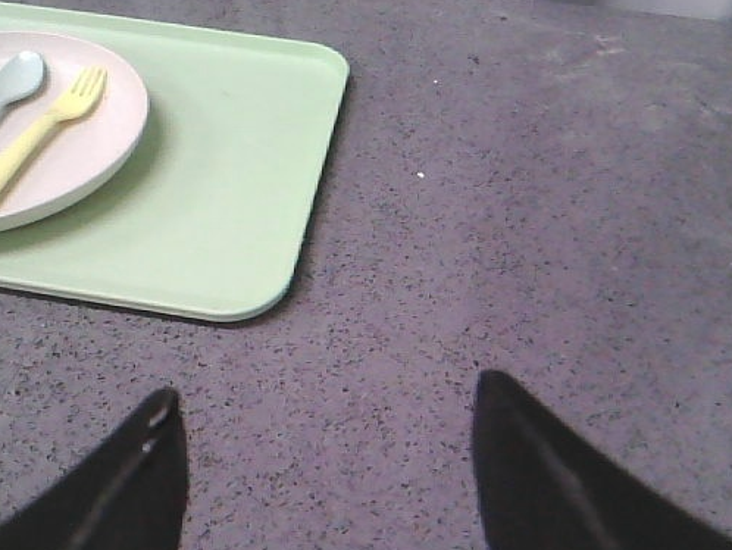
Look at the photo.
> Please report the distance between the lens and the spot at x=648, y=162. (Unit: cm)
I'd estimate 48.6 cm.
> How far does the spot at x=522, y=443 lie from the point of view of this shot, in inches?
Approximately 3.6 in.
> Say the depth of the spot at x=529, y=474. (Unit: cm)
Approximately 9.0 cm.
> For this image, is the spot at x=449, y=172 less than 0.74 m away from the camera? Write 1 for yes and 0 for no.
1
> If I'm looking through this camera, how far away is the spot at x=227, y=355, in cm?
Roughly 35.3 cm from the viewpoint.
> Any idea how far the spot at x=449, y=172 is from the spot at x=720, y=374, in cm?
Looks like 18.9 cm.
